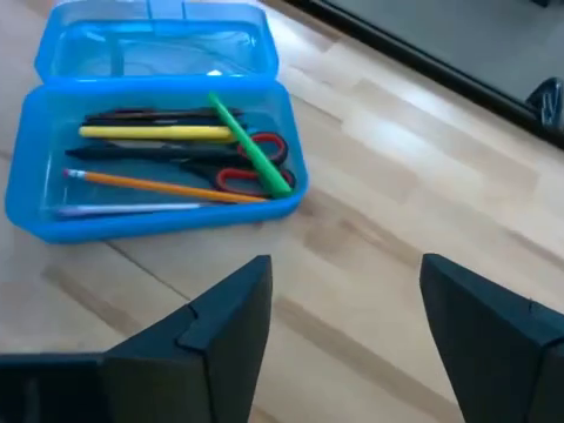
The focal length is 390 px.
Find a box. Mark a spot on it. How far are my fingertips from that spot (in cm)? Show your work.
Where the fingertips would meet: pixel (357, 275), depth: about 10.9 cm
Box: pixel (35, 176), depth: about 30.8 cm
Forward = object depth - fingertip depth = 30.8 - 10.9 = 19.9 cm
Right of the fingertips: about -24.1 cm
Down from the fingertips: about -4.5 cm
Distance = sqrt(forward^2 + right^2 + down^2) = sqrt(19.9^2 + (-24.1)^2 + (-4.5)^2) = 31.6 cm
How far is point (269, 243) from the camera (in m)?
0.32
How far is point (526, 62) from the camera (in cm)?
197.7
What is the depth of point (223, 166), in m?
0.34
